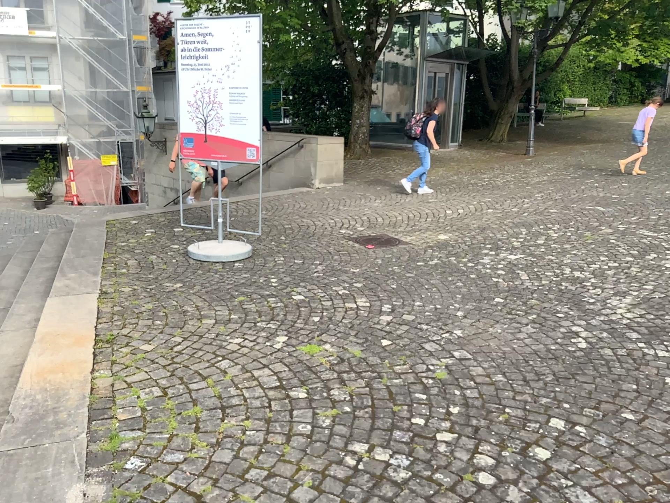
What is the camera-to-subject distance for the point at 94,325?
144 inches

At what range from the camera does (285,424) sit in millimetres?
2582

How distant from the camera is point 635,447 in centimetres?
245

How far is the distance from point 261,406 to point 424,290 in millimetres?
2175

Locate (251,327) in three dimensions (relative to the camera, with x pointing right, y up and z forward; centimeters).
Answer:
(-52, -50, 370)

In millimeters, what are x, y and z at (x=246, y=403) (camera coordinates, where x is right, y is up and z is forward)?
(-411, -747, 2756)

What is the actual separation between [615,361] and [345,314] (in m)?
1.73

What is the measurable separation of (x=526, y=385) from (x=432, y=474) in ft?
3.31

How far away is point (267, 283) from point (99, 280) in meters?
1.43

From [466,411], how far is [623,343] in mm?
1458

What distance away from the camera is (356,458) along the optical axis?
2.33 metres

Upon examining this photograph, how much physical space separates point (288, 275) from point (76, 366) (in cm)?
213

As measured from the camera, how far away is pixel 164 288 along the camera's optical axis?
4.51 m

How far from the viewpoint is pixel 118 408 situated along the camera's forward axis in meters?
2.67

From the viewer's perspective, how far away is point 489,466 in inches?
90.8

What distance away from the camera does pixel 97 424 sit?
8.30 ft

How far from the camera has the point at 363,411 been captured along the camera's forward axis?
107 inches

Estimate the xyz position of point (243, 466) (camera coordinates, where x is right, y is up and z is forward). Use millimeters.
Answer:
(-348, -867, 2260)
